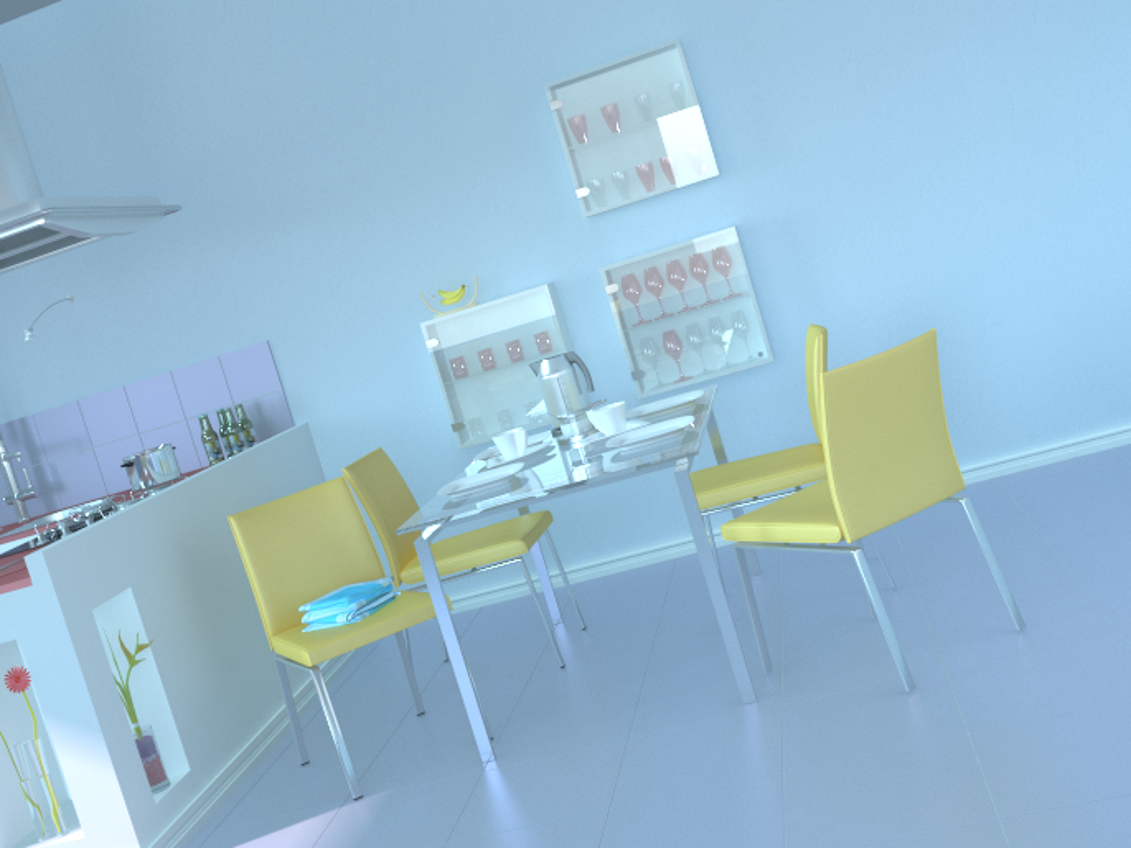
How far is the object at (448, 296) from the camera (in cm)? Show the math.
Edge pixels: (423, 303), (477, 286)
Real span ≈ 19.4 cm
Span in the image = sqrt((477 - 423)^2 + (303 - 286)^2) = 57 px
Focal length ≈ 1460 px
Depth = focal length * real span / span in the image = 1460 * 19.4 / 57 = 496.9 cm
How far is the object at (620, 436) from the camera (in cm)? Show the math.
Edge pixels: (585, 439), (659, 430)
Real span ≈ 19.8 cm
Span in the image = sqrt((659 - 585)^2 + (439 - 430)^2) = 75 px
Depth = focal length * real span / span in the image = 1460 * 19.8 / 75 = 385.4 cm
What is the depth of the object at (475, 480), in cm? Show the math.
Edge pixels: (436, 493), (522, 469)
Real span ≈ 22.8 cm
Span in the image = sqrt((522 - 436)^2 + (493 - 469)^2) = 89 px
Depth = focal length * real span / span in the image = 1460 * 22.8 / 89 = 374.0 cm
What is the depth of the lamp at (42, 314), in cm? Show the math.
Edge pixels: (25, 340), (74, 295)
Real span ≈ 23.5 cm
Span in the image = sqrt((74 - 25)^2 + (340 - 295)^2) = 67 px
Depth = focal length * real span / span in the image = 1460 * 23.5 / 67 = 512.1 cm
